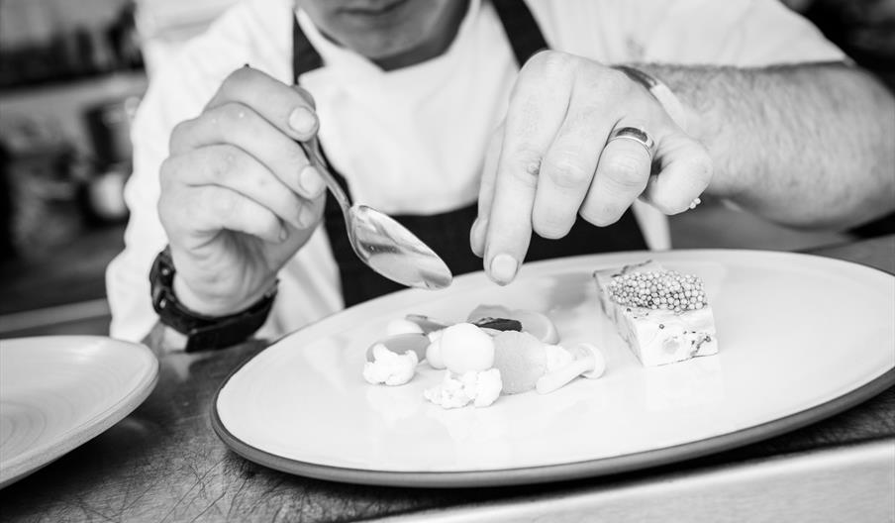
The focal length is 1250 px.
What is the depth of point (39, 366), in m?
0.536
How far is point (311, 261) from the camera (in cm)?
86.1
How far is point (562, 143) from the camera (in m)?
0.502
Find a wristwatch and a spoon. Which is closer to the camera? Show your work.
Wristwatch: at (198, 322), depth ≈ 65.1 cm
Spoon: at (383, 237), depth ≈ 56.6 cm
Compare the depths: 56.6 < 65.1
Closer: spoon
